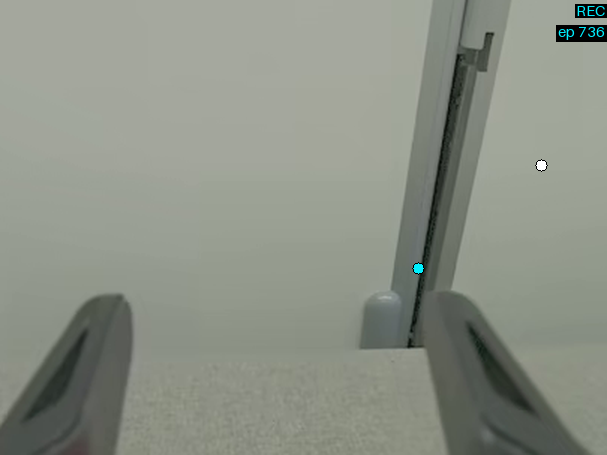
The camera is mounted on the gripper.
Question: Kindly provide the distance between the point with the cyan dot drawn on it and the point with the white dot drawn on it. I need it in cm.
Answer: 16.0 cm

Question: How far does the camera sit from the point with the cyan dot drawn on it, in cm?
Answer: 76.6 cm

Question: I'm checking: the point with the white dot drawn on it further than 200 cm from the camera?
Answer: no

